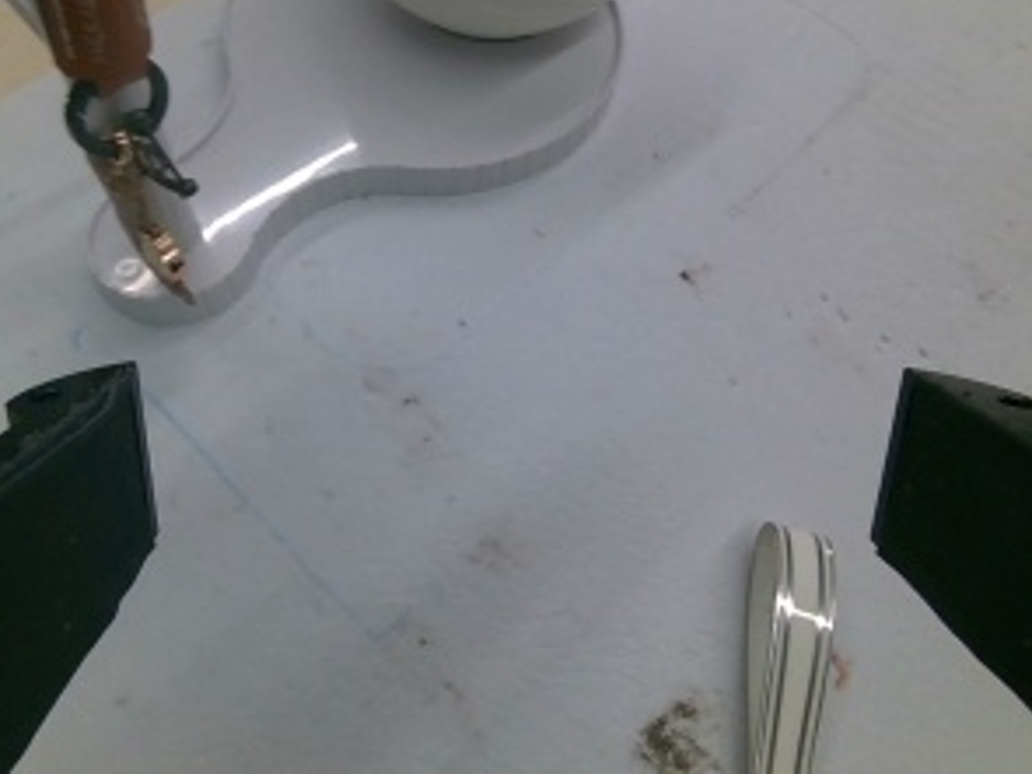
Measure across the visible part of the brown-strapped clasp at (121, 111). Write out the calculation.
Real size ≈ 2.4 cm
Opposite edges: (66, 127), (164, 100)
Apparent size = √((164 - 66)² + (127 - 100)²) = 102 px
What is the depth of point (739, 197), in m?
0.301
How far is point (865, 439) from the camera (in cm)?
25.6
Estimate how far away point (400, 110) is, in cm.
29.6
